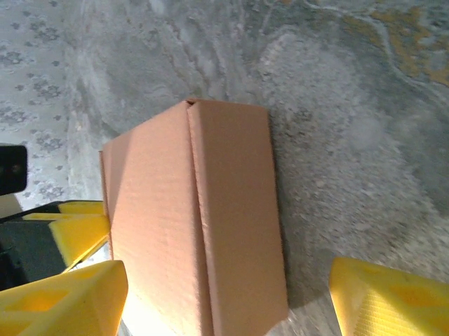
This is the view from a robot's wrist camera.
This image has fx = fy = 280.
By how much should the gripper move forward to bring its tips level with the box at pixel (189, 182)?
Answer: ~28 mm
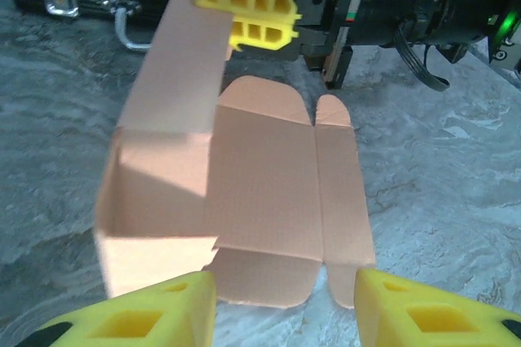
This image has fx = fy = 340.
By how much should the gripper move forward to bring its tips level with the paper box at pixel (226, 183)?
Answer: ~162 mm
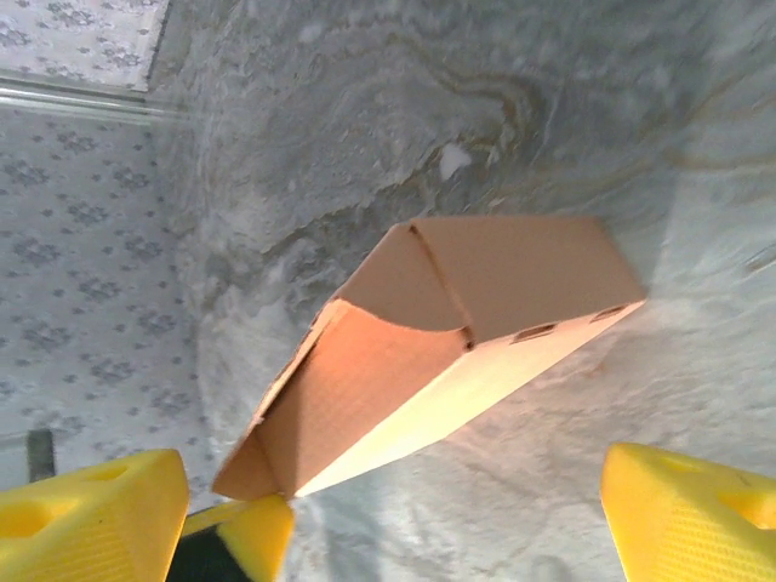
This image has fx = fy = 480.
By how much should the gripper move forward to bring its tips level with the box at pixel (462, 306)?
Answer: ~41 mm
